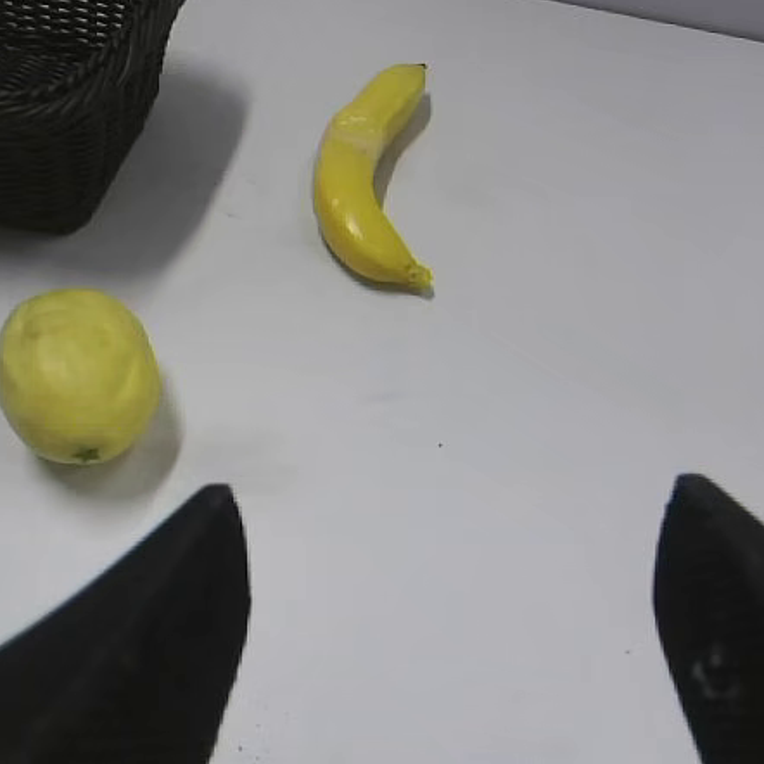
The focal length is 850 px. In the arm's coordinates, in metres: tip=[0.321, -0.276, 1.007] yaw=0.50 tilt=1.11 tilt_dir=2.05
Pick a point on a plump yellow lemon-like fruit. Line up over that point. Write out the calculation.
Plump yellow lemon-like fruit: pixel (78, 374)
Where the gripper would land: below the picture
Gap right in the picture ≈ -0.145 m
Gap up in the picture ≈ 0.169 m
Picture right, in the arm's axes = (cos(yaw), sin(yaw)) = (cos(0.50), sin(0.50)) = (0.878, 0.479)
Picture up, in the arm's axes = (-sin(yaw), cos(yaw)) = (-0.479, 0.878)
Move = gap right × picture right + gap up × picture up = -0.145 × (0.878, 0.479) + 0.169 × (-0.479, 0.878) = (-0.208, 0.079) m
New position = tip + move = (0.321, -0.276) + (-0.208, 0.079) = (0.113, -0.197) m
Length of the move = √((-0.208)² + 0.079²) = 0.222 m
Lined up before the move (within 0.02 m)? 0.222 ≥ 0.02, so no
